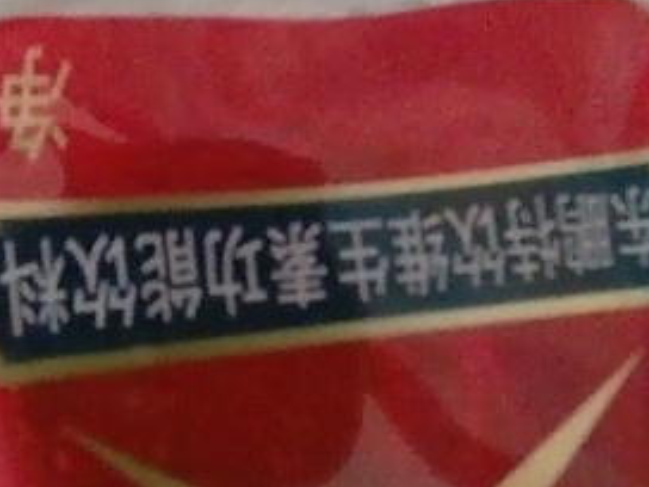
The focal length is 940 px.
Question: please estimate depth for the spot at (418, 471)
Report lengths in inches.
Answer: 2 inches.

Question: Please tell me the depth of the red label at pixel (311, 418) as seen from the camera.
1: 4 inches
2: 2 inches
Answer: 2

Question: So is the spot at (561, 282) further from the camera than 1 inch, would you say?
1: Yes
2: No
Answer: 1

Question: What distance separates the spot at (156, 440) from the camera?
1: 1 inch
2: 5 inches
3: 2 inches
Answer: 3

